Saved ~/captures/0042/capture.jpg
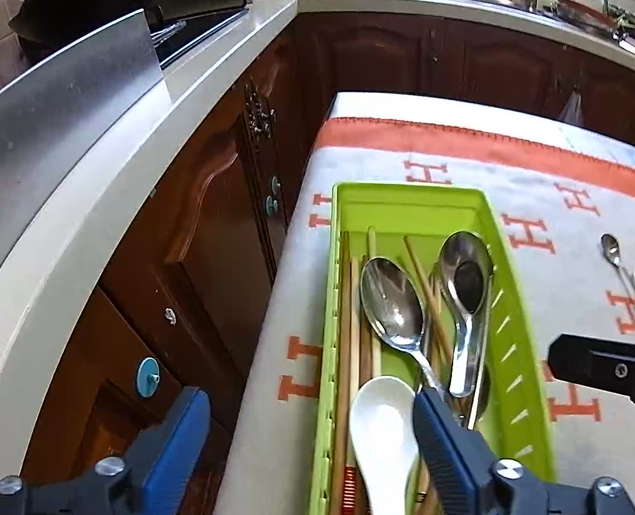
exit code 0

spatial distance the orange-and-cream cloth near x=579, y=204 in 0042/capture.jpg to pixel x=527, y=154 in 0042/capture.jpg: 9.8 cm
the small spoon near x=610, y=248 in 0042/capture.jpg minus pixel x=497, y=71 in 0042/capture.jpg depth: -52.5 cm
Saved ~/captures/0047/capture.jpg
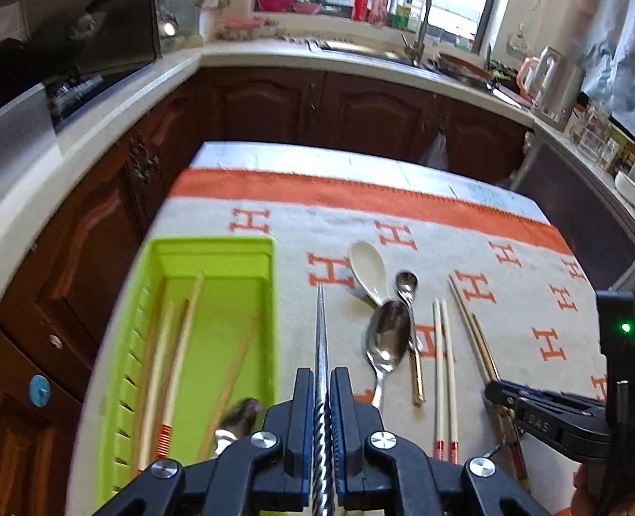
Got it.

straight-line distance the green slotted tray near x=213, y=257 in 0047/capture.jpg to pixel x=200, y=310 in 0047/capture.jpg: 5.1 cm
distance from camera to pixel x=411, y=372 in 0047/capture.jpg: 25.8 cm
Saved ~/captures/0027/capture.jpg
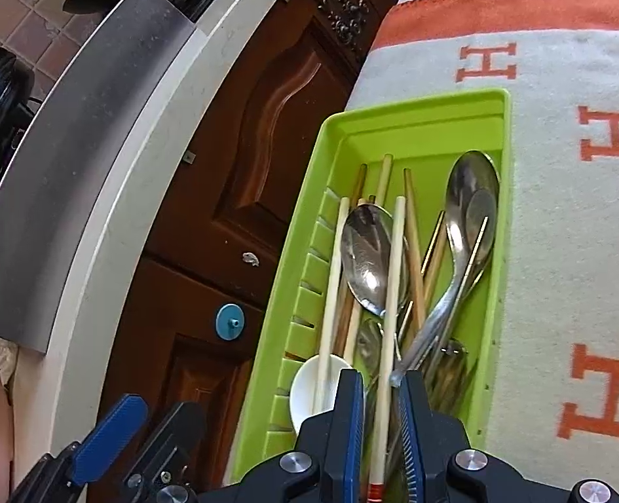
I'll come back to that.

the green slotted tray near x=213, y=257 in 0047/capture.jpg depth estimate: 28.6 cm
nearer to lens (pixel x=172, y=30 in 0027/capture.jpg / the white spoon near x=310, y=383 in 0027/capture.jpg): the white spoon near x=310, y=383 in 0027/capture.jpg
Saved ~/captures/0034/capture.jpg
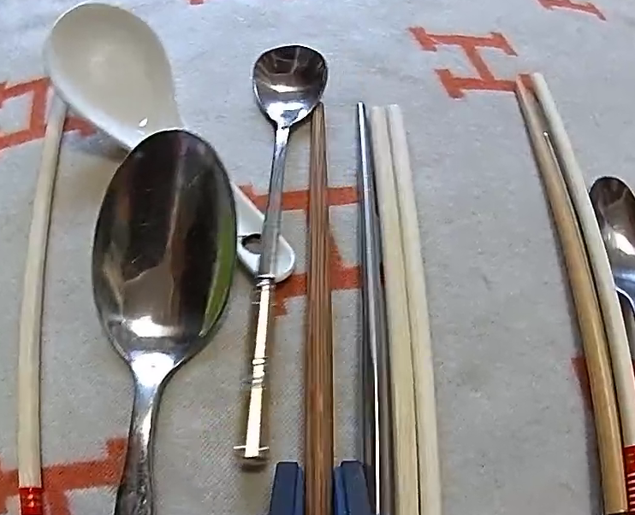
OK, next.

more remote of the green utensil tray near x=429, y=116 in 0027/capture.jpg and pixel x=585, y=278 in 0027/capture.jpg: the green utensil tray near x=429, y=116 in 0027/capture.jpg
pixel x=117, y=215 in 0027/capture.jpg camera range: 28.3 cm
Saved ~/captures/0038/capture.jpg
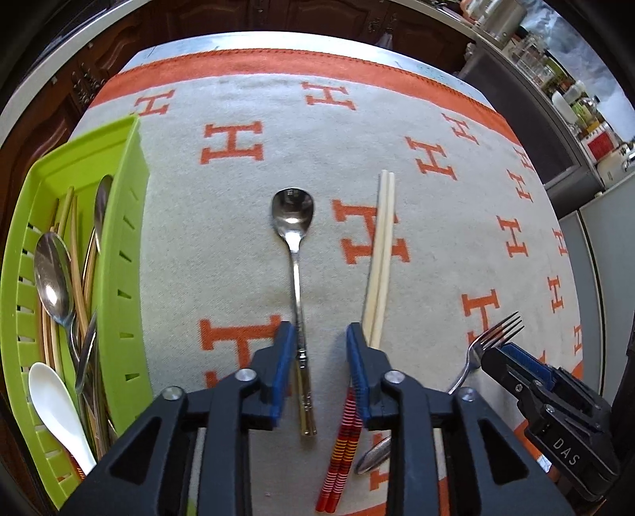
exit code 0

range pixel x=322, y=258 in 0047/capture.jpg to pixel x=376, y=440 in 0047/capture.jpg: 27.1 cm
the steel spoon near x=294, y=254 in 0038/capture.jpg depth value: 14.1 cm
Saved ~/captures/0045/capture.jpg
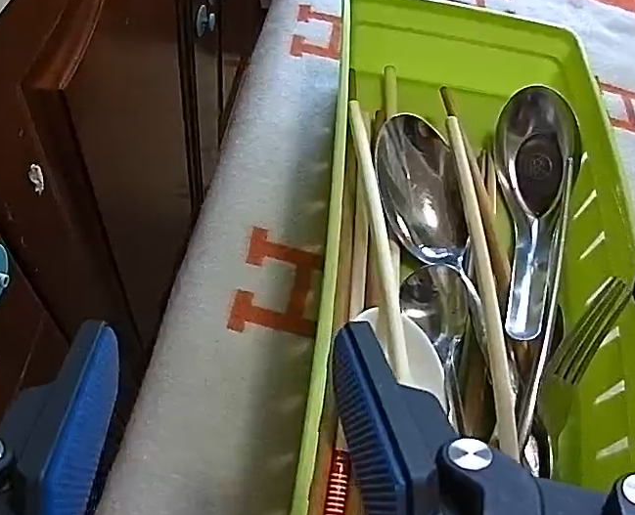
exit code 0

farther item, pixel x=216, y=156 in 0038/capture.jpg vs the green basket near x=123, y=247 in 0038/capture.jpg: pixel x=216, y=156 in 0038/capture.jpg
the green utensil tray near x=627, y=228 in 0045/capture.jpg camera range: 20.8 cm
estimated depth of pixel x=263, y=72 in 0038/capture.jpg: 19.0 cm
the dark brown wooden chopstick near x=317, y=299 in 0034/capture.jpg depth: 14.5 cm
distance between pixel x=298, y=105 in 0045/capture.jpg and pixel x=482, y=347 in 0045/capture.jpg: 14.0 cm
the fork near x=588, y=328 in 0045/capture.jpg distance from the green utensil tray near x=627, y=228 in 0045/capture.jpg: 4.0 cm
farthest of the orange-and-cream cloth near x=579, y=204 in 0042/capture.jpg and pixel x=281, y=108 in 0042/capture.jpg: pixel x=281, y=108 in 0042/capture.jpg
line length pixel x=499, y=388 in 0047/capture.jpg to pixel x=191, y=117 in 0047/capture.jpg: 91.3 cm
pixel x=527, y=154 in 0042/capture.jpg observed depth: 39.1 cm
